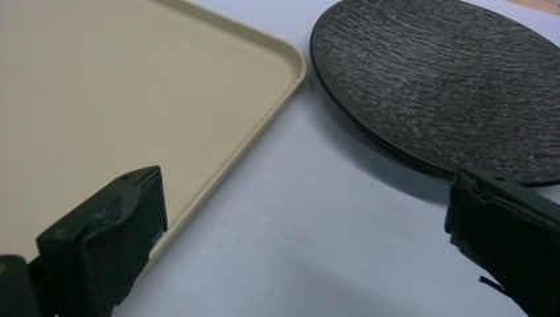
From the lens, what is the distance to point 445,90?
216 millimetres

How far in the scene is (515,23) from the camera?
9.95 inches

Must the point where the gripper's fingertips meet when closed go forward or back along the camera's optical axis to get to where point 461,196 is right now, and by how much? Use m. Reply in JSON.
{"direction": "back", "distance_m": 0.033}

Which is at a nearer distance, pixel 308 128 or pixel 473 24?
pixel 308 128

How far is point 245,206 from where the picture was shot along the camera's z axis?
158mm

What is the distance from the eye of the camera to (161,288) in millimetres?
131

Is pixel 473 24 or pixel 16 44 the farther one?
pixel 473 24

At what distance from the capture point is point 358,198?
167mm

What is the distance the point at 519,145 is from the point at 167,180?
0.724ft

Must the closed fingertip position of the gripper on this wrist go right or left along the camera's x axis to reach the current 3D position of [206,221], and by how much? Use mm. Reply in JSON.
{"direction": "left", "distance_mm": 47}

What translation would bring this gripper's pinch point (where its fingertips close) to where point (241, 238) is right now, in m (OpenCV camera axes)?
(-0.029, 0.035, 0.035)

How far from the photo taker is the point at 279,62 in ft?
0.743

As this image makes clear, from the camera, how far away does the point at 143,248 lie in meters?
0.074

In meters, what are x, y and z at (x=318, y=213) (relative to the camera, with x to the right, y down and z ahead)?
(0.022, 0.031, 0.160)

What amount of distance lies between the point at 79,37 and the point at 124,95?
8.3 cm

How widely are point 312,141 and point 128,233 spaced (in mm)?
136

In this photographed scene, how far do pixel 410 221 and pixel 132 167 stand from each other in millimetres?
161

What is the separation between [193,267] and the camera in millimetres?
138

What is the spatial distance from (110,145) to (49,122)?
0.151 ft

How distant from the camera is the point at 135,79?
20.5cm

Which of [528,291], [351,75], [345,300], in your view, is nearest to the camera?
[528,291]

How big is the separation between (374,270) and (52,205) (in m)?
0.170

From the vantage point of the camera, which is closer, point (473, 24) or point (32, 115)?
point (32, 115)

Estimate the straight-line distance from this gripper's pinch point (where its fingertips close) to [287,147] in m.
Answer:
0.072

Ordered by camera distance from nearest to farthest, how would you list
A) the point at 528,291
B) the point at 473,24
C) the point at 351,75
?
the point at 528,291, the point at 351,75, the point at 473,24

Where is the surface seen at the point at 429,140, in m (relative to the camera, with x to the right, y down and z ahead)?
(0.094, -0.011, 0.179)

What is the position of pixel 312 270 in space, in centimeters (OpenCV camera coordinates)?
(1.6, 5.6, 14.2)
